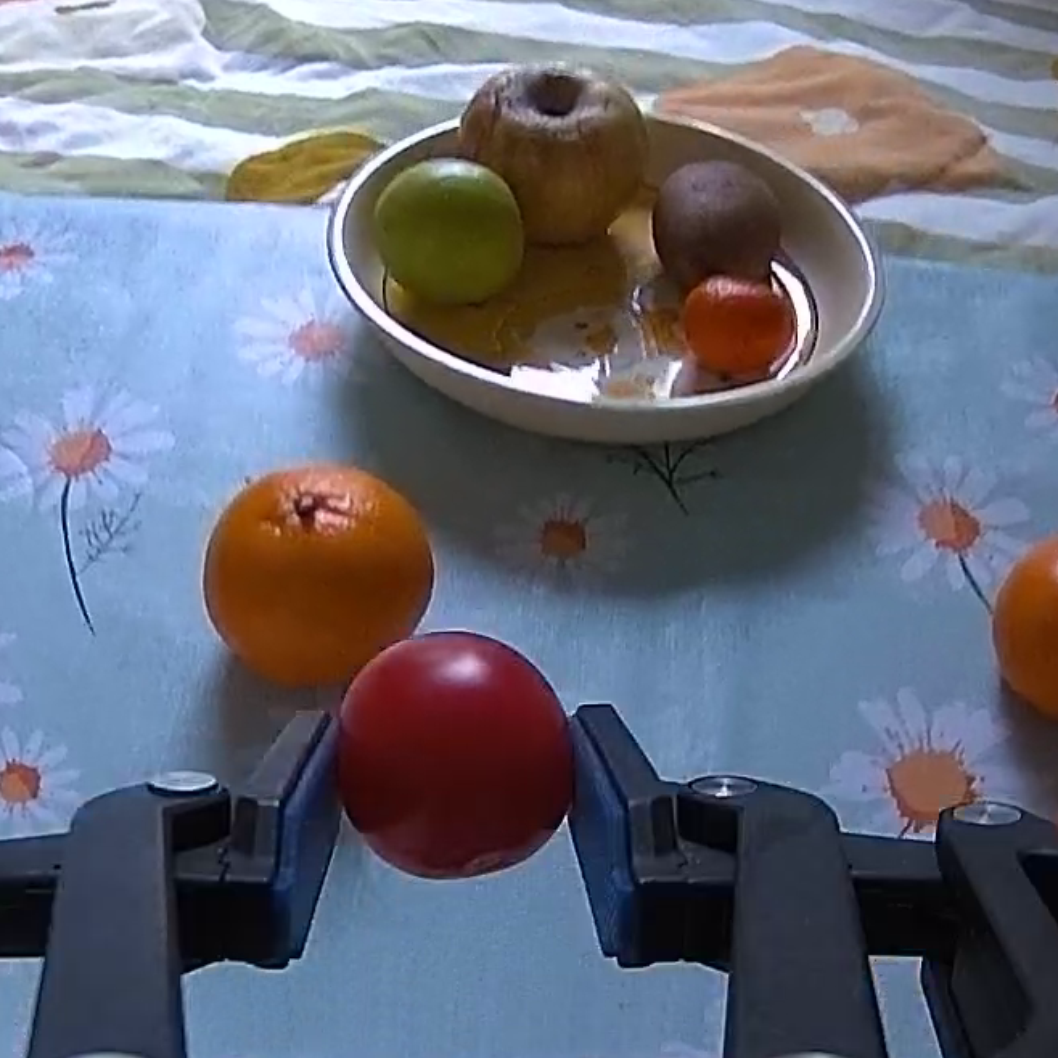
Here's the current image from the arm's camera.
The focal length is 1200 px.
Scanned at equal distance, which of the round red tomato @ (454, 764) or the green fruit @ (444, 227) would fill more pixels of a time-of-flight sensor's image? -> The green fruit
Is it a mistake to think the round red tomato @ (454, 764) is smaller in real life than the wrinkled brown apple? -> No
